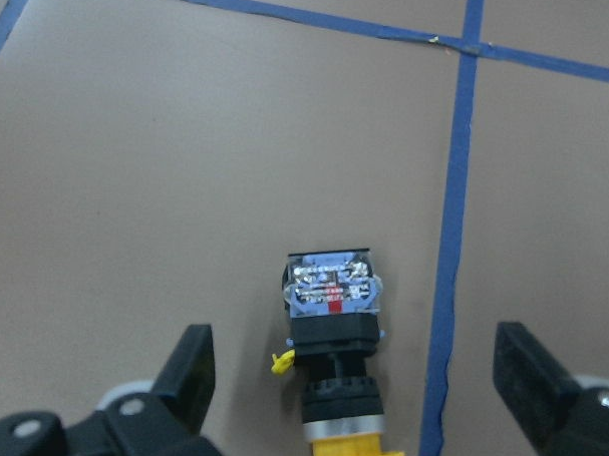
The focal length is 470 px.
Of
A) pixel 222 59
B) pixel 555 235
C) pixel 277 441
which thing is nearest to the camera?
pixel 277 441

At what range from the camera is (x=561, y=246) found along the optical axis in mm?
215

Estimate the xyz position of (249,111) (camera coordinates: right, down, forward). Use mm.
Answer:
(-28, -58, 235)

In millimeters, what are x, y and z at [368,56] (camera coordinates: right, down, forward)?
(34, -92, 250)

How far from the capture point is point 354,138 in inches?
9.12

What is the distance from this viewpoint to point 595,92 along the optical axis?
246 millimetres

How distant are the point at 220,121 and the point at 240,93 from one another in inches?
0.75

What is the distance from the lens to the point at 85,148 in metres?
0.225

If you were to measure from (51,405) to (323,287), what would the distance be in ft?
0.380

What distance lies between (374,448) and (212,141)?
0.152 metres

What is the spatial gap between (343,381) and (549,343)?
0.097m

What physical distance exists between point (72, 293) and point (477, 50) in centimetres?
23.4

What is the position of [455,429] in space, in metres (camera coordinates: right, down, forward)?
(0.061, 0.081, 0.186)

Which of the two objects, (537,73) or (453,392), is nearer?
(453,392)

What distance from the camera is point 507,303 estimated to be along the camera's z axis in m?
0.204

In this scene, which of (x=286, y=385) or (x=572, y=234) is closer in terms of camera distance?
(x=286, y=385)

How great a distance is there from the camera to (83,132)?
22.8 cm

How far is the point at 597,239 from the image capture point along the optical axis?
21.6 cm

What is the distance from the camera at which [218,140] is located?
229 mm

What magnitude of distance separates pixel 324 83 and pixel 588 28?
157mm

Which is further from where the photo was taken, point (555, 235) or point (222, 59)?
point (222, 59)

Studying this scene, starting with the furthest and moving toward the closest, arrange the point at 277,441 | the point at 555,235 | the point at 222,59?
the point at 222,59, the point at 555,235, the point at 277,441

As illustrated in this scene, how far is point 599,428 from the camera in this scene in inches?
3.50
